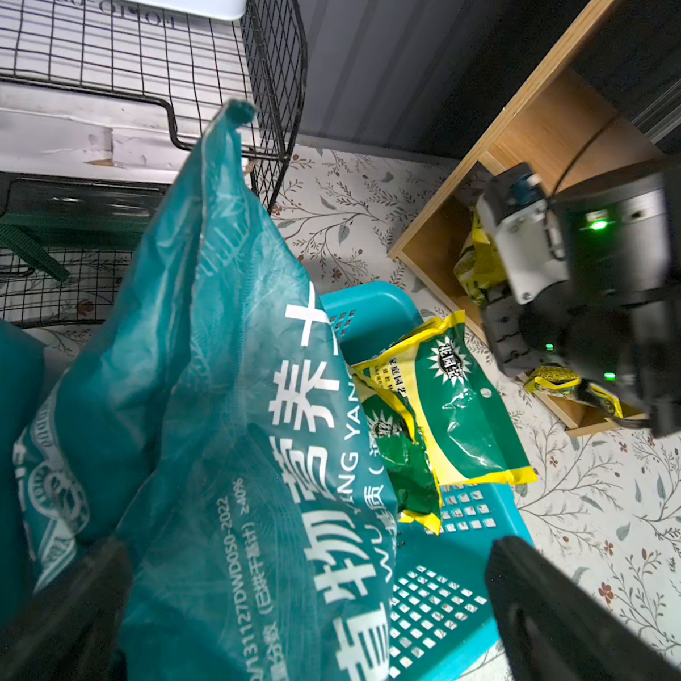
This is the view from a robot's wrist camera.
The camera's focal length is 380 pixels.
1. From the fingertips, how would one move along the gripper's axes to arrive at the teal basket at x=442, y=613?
right 4.1 inches, down 8.3 inches, forward 4.2 inches
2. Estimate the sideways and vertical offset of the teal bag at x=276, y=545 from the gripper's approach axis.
left 0.4 inches, down 1.1 inches
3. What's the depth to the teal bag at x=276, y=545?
5.1 inches
